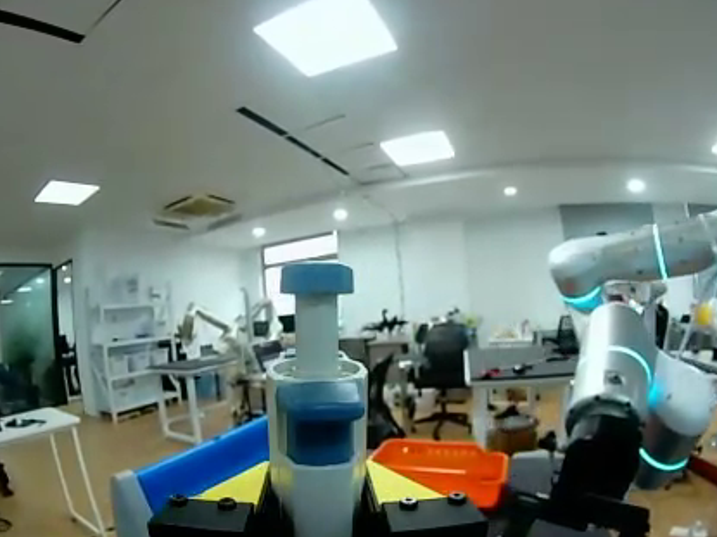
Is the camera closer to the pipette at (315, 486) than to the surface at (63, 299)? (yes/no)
Yes
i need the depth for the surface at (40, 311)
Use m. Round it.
Depth: 4.05 m.
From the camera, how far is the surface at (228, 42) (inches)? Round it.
About 65 in from the camera.
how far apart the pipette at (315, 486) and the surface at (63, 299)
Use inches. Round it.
Somewhere around 251 in.
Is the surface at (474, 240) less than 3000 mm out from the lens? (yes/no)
No
